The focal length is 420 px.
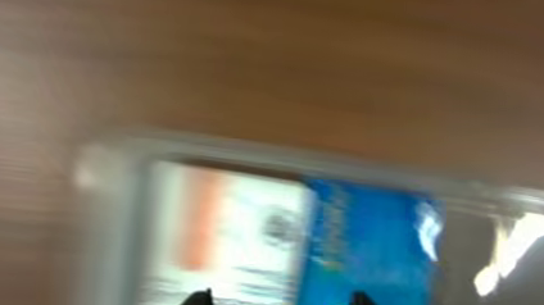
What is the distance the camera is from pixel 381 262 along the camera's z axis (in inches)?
9.32

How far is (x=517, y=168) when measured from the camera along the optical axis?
0.944 ft

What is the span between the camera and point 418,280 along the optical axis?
24.1cm

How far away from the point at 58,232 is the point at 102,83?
0.313 feet

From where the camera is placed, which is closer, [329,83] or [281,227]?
[281,227]

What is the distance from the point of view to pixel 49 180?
0.257 metres

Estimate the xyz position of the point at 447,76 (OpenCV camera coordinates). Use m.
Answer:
(0.122, -0.053, 0.287)

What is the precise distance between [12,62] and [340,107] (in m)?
0.207

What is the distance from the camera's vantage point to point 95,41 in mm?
266

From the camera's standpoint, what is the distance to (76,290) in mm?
254

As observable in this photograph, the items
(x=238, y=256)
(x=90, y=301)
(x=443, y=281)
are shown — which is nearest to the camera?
(x=238, y=256)

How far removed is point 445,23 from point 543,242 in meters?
0.170

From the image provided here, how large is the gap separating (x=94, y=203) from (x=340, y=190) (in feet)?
0.494

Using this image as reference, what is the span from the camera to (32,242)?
254 mm

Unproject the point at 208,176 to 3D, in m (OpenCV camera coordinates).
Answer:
(-0.034, 0.013, 0.223)

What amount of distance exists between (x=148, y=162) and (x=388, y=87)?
0.165 m

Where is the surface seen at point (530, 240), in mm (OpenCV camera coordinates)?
(183, 62, 285)

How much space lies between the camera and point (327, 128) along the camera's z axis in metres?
0.276

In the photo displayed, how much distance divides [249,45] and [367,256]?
152 millimetres

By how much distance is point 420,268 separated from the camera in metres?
0.242

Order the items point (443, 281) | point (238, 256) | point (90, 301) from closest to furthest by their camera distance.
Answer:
point (238, 256) → point (90, 301) → point (443, 281)

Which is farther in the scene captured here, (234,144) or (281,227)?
(234,144)

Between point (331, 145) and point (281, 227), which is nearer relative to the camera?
point (281, 227)
